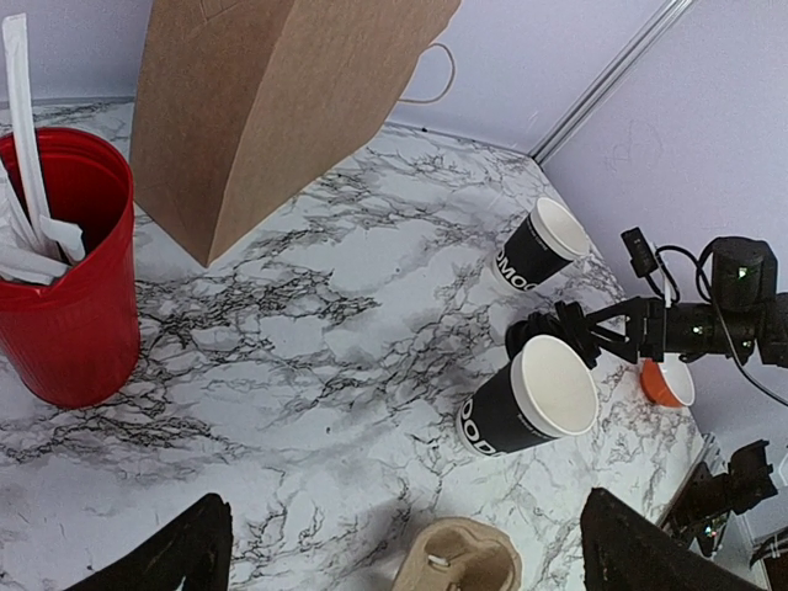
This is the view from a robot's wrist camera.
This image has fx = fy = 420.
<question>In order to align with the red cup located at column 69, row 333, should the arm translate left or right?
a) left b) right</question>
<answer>a</answer>
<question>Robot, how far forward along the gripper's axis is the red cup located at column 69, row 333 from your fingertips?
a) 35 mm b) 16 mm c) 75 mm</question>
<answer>c</answer>
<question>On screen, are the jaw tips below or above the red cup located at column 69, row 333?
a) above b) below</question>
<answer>b</answer>
